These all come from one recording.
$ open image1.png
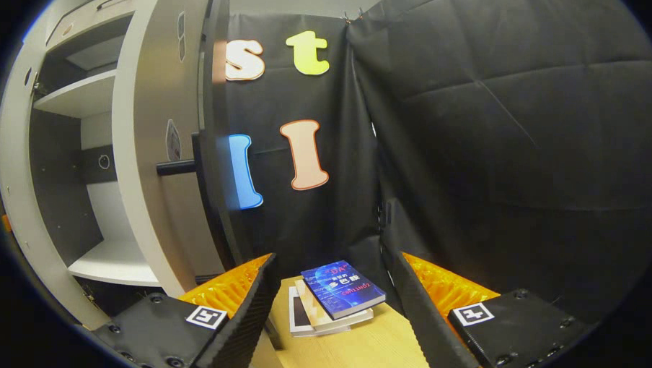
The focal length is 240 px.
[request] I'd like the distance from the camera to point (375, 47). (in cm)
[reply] 71.3 centimetres
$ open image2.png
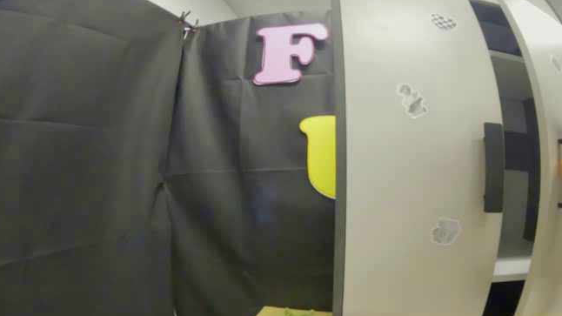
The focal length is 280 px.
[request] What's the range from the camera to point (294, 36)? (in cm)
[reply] 111.7 centimetres
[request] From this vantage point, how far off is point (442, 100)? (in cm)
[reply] 38.5 centimetres
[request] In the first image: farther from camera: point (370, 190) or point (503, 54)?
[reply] Point (370, 190)
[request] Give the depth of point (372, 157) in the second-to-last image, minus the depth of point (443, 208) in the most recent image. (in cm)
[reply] 49.8 centimetres
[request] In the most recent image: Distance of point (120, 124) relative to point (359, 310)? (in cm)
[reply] 93.9 centimetres
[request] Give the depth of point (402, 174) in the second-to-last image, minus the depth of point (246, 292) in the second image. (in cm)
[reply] -20.1 centimetres
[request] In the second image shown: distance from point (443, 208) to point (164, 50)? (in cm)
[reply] 122.9 centimetres
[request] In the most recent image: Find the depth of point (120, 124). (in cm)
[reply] 85.0 centimetres
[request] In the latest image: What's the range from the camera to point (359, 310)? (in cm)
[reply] 39.0 centimetres
